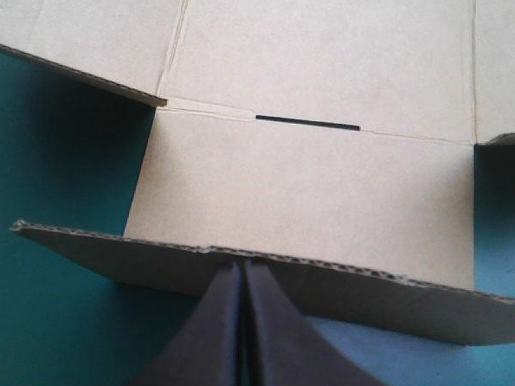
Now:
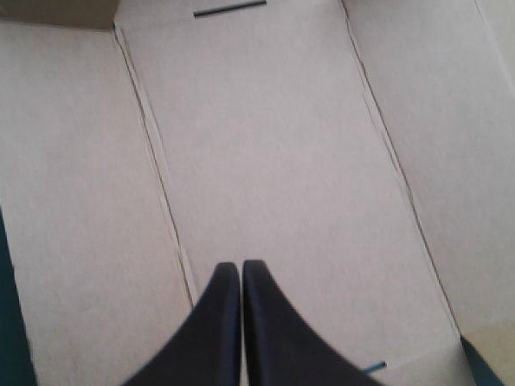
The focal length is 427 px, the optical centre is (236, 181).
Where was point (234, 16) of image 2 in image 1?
out of view
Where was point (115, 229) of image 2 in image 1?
[171, 115]
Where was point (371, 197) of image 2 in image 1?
[482, 37]
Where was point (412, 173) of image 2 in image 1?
out of view
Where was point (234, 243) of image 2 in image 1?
[312, 112]
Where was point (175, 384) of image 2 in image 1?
on the gripper
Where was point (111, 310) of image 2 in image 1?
[177, 199]
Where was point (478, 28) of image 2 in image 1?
out of view
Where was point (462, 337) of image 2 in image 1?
out of view
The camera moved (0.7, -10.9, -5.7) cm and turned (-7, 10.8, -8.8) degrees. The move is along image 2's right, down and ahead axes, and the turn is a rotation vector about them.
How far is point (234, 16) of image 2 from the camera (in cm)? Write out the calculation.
Same point in image 1: out of view, so can't triangulate
Depth by eye ~ 33.4 cm
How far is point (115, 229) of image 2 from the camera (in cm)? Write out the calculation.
Same point in image 1: (171, 115)
Lens distortion: small
Corrected for the turn = (171, 115) rotated by (7, -10.8, 8.8) degrees = (98, 39)
Disparity in y = 39 - 229 = -190 px
Pixels from centre = 39 - 181 = -142 px
Depth = (focal length * move down - pixels from centre * move ahead) / disparity = (427 * (-10.9) - (-142) * (-5.7)) / (-190) = (-4654.3 - 809.4) / (-190) = -5463.7 / (-190) = 28.8 cm
